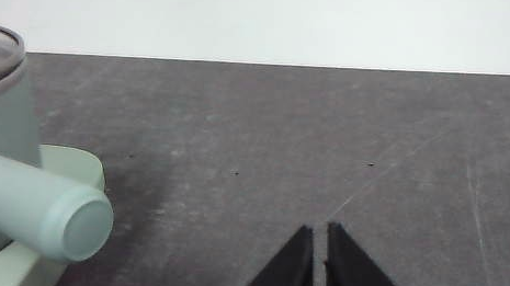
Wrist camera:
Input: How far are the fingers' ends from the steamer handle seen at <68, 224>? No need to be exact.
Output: 5 inches.
